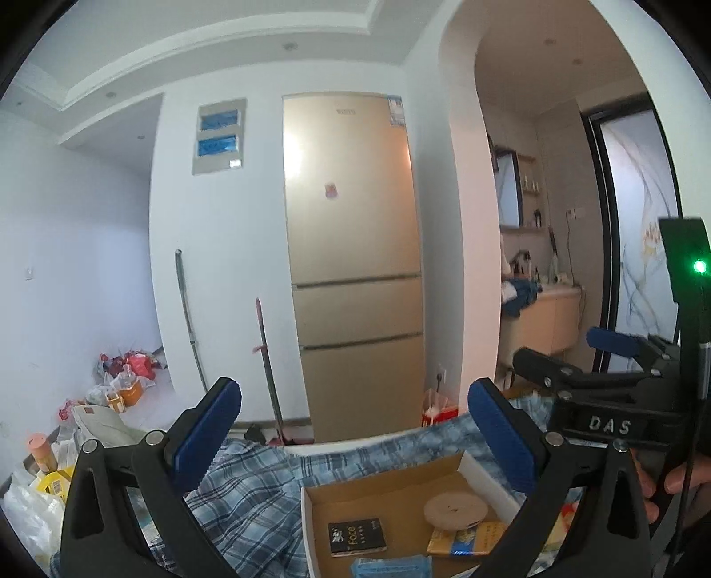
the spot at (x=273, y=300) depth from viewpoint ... 1.51 m
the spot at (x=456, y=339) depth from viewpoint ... 1.35 m
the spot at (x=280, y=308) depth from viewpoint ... 1.52 m
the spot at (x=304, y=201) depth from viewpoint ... 0.98 m
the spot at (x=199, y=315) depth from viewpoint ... 1.44 m
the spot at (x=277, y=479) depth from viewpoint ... 0.35 m
